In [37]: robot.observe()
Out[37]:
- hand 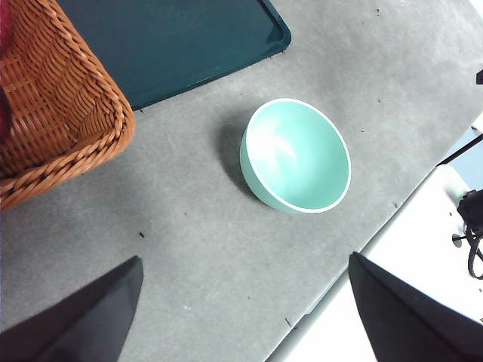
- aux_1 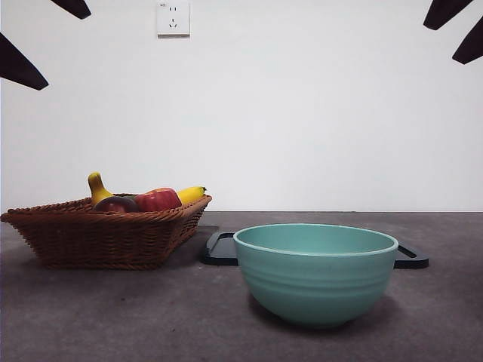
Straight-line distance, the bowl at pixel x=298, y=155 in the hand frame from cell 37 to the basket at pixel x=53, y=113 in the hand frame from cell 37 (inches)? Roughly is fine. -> About 10 inches
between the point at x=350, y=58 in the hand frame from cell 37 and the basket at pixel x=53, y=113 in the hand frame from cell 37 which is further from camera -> The point at x=350, y=58 in the hand frame from cell 37
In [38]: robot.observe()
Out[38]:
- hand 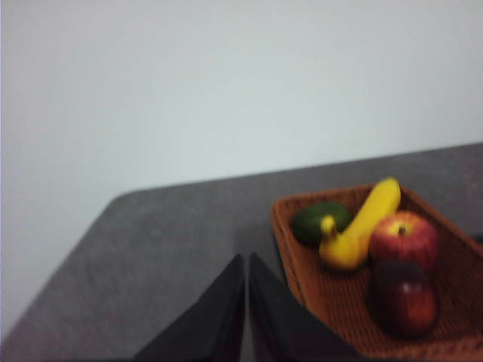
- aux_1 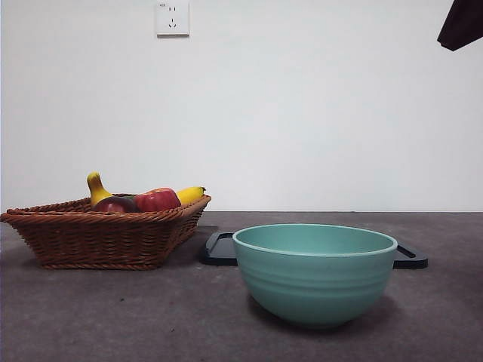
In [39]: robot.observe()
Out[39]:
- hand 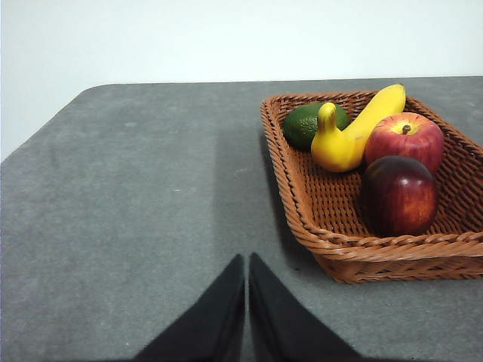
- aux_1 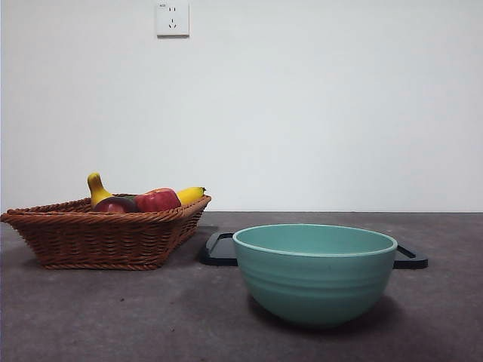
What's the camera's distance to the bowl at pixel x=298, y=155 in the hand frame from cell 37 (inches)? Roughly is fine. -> About 16 inches
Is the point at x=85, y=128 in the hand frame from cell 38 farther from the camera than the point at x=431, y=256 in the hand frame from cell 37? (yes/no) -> Yes
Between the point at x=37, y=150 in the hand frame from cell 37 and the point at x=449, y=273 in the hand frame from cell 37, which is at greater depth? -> The point at x=449, y=273 in the hand frame from cell 37
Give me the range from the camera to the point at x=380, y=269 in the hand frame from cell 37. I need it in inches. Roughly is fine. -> About 4 inches
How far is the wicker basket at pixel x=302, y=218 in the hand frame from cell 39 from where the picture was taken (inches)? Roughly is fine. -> About 9 inches
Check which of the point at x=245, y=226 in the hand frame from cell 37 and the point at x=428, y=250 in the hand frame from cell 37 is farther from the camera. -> The point at x=428, y=250 in the hand frame from cell 37
